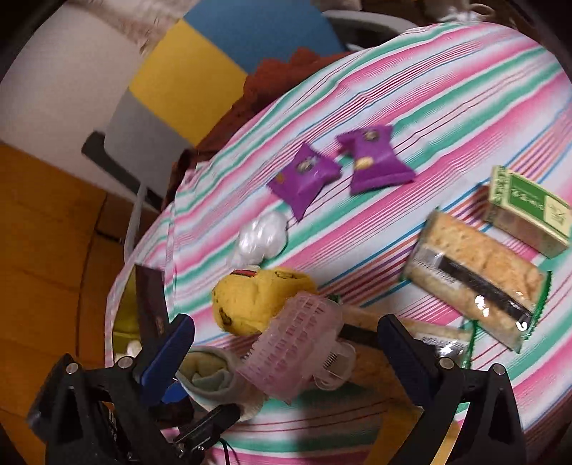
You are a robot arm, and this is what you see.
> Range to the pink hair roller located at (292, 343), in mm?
110mm
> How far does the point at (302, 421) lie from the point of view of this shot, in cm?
13.9cm
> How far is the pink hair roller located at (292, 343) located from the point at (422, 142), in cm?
19.2cm
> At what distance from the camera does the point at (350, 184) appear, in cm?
17.1cm
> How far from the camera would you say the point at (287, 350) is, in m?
0.108m
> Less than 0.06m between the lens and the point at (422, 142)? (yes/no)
No
